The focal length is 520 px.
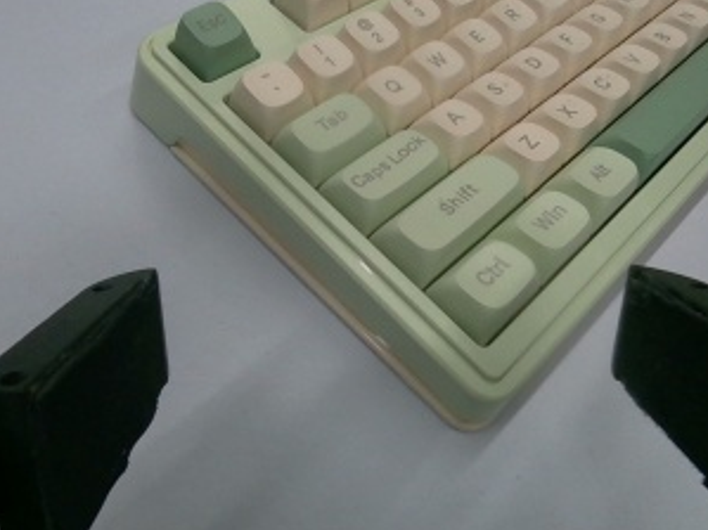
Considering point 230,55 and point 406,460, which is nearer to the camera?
point 406,460

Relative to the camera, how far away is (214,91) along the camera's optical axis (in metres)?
0.142

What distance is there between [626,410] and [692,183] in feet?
0.225

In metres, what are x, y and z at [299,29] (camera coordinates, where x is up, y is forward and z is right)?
(0.074, 0.159, -0.017)

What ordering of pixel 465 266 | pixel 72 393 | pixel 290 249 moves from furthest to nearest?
1. pixel 290 249
2. pixel 465 266
3. pixel 72 393

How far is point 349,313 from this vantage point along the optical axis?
135 millimetres

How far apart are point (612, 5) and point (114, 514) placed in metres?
0.214

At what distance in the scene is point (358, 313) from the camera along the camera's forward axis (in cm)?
13.0

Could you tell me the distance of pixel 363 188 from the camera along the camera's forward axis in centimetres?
12.6

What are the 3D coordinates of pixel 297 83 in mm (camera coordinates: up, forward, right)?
(49, 138, -15)

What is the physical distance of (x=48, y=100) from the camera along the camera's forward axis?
174 millimetres

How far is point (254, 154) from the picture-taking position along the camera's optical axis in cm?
13.5

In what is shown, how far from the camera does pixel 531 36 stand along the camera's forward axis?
16.9 cm

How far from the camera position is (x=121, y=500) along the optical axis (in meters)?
0.113

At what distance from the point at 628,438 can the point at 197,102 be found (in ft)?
0.469

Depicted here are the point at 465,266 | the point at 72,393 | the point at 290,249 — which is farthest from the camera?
the point at 290,249

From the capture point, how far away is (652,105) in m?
0.155

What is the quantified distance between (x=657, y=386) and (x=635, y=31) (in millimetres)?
149

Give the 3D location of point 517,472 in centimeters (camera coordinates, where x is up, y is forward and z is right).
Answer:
(-4.9, 12.3, 3.9)

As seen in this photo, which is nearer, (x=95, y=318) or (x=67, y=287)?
(x=95, y=318)

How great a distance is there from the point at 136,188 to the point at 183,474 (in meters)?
0.088

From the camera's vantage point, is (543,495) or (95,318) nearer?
(95,318)
